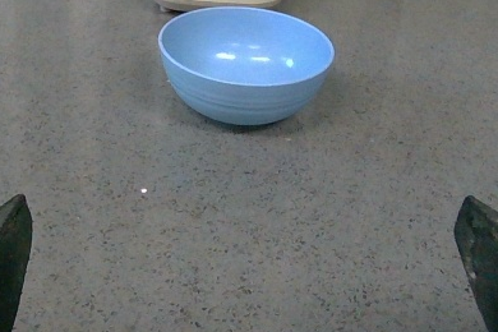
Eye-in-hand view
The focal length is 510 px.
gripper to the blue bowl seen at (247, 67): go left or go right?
Right, I think.

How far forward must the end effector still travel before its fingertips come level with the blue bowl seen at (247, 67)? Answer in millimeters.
Looks like 327 millimetres.

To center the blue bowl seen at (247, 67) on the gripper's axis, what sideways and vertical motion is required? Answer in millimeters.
You'd move 41 millimetres to the right and 124 millimetres down.

